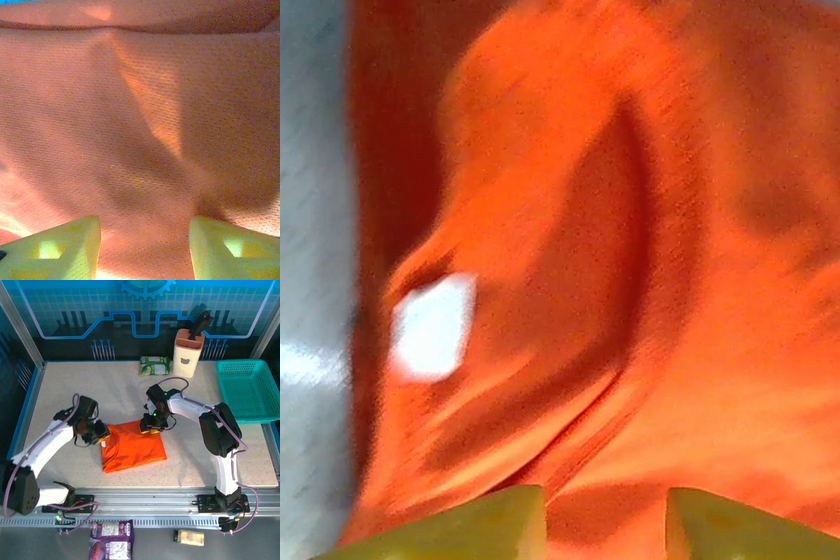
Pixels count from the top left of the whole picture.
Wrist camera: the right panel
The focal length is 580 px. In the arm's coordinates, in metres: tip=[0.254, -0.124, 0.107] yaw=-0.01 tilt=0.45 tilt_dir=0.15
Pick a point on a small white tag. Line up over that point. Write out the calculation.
Small white tag: pixel (431, 325)
Where the gripper would land: (493, 346)
Offset right in the image ~ -0.015 m
Offset up in the image ~ 0.010 m
Image right, in the arm's axes = (cos(yaw), sin(yaw)) = (cos(-0.01), sin(-0.01)) = (1.000, -0.010)
Image up, in the arm's axes = (-sin(yaw), cos(yaw)) = (0.010, 1.000)
Move = offset right * image right + offset up * image up = -0.015 * (1.000, -0.010) + 0.010 * (0.010, 1.000) = (-0.015, 0.010) m
New position = tip + move = (0.254, -0.124) + (-0.015, 0.010) = (0.239, -0.114) m
Length of the move = sqrt((-0.015)**2 + 0.010**2) = 0.018 m
Lined up before moving (within 0.02 m)? 0.018 < 0.02, so yes
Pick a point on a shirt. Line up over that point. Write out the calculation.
Shirt: pixel (716, 248)
Where the gripper would land: (493, 346)
Offset right in the image ~ 0.063 m
Offset up in the image ~ 0.020 m
Image right, in the arm's axes = (cos(yaw), sin(yaw)) = (cos(-0.01), sin(-0.01)) = (1.000, -0.010)
Image up, in the arm's axes = (-sin(yaw), cos(yaw)) = (0.010, 1.000)
Move = offset right * image right + offset up * image up = 0.063 * (1.000, -0.010) + 0.020 * (0.010, 1.000) = (0.063, 0.019) m
New position = tip + move = (0.254, -0.124) + (0.063, 0.019) = (0.317, -0.105) m
Length of the move = sqrt(0.063**2 + 0.019**2) = 0.066 m
Lined up before moving (within 0.02 m)? 0.066 >= 0.02, so no
